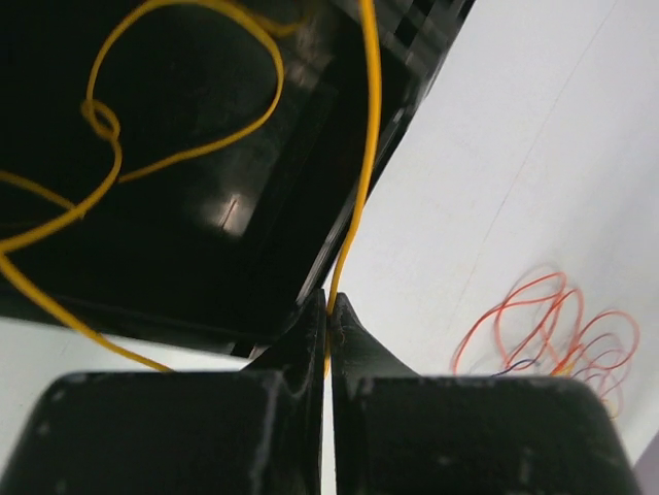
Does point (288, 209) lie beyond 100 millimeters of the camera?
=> yes
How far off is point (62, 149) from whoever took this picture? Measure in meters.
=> Close to 0.153 meters.
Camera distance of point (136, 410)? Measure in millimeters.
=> 33 millimeters or so.
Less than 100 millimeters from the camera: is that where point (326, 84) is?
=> no
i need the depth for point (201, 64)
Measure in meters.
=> Its depth is about 0.165 meters.
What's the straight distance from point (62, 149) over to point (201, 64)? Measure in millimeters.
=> Just about 64 millimeters.
